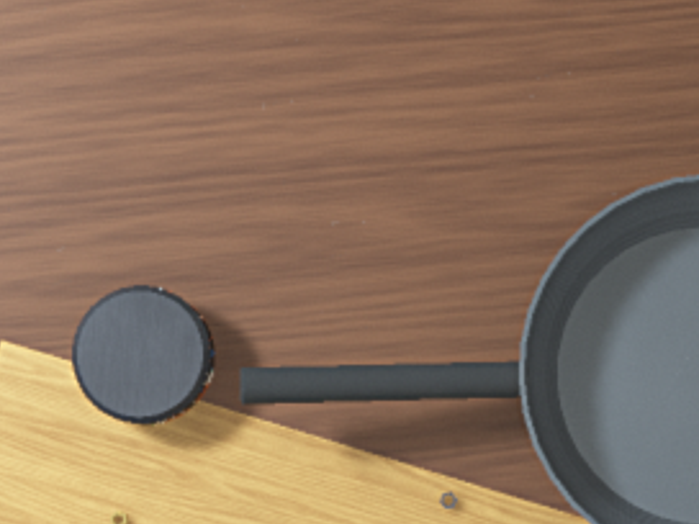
the point at x=456, y=404 depth from viewpoint: 1029 millimetres
depth to the can at pixel x=142, y=355: 1002 millimetres
depth of the pan at pixel x=692, y=373: 1023 millimetres
estimated 3D distance, the can at pixel x=142, y=355 to the pan at pixel x=692, y=373: 341 millimetres
measured depth of the point at x=697, y=360: 1024 millimetres
the point at x=160, y=157 camera range: 1053 millimetres
distance from the point at x=607, y=247 to the point at x=456, y=404: 136 millimetres
the point at x=607, y=150 camera range: 1046 millimetres
